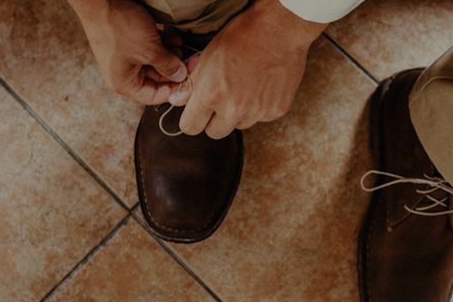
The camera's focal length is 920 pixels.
How far away from the viewer does the brown leather shoe seen at (406,231) sit? Answer in cm. Tell me briefly.
About 96.9 centimeters.
Estimate the distance between the camera and the shoe being tied. Answer in cm. Tell me briefly.
Roughly 97.5 centimeters.
How far away does the point at (16,257) sit from the point where this was shot? Answer in cm. Tell me briefly.
Roughly 102.1 centimeters.
Now find how far the shoe being tied seen at (183,174) is from the point at (297,18). Answer in cm. Tell me briefly.
Just about 23.1 centimeters.
Distance from camera: which is greater, the point at (110,159) or the point at (297,18)? Tell me briefly.
the point at (110,159)
what is distance of the point at (333,190) to the camera
Answer in cm. Tell me briefly.
102.8 centimeters or so.
